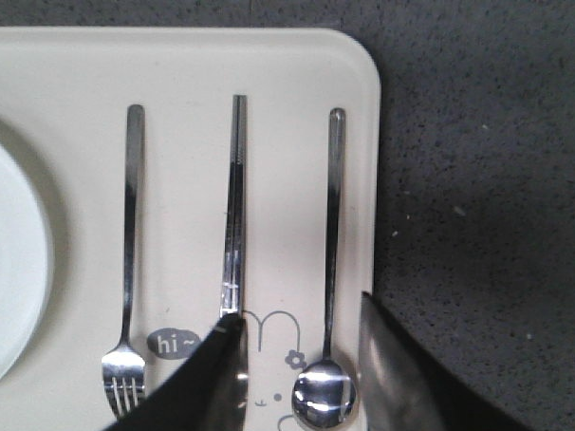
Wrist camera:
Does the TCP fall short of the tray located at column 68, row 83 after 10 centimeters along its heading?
yes

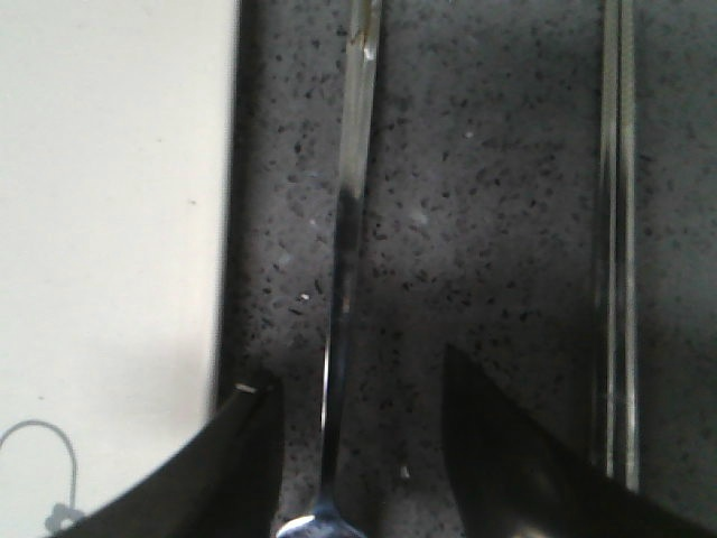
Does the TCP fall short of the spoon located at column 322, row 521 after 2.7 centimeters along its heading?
no

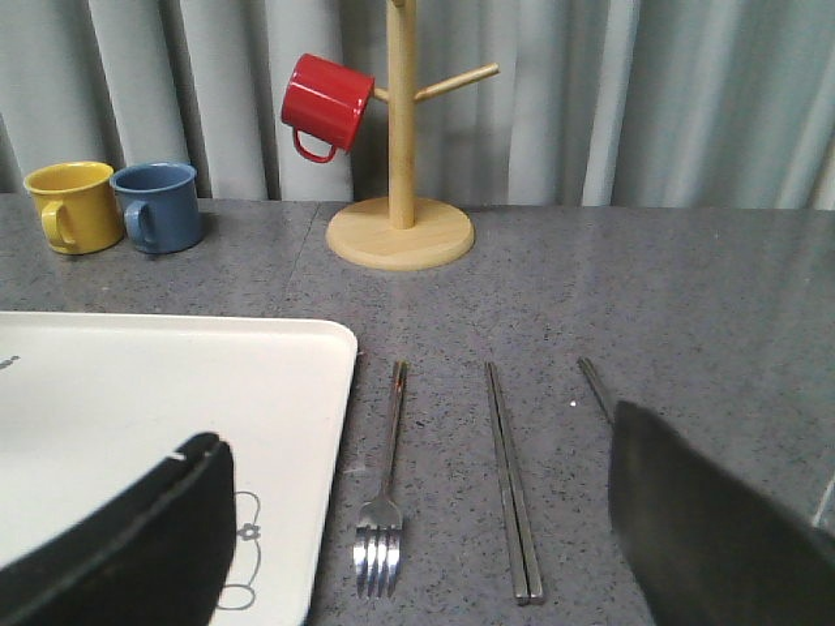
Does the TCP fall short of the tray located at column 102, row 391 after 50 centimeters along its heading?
no

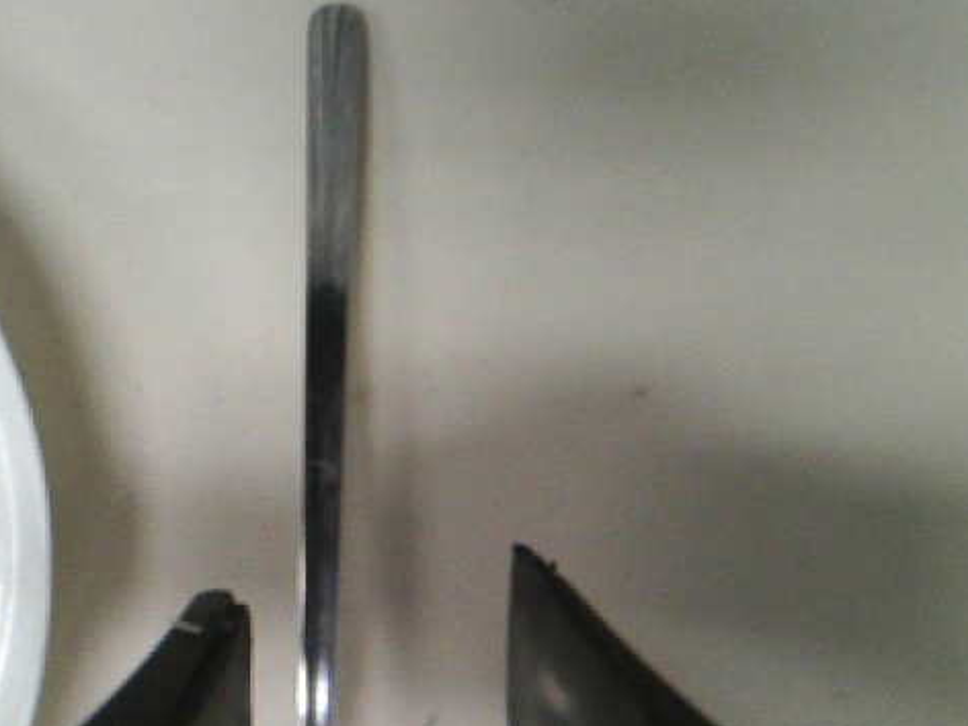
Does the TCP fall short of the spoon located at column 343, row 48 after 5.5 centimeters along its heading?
yes

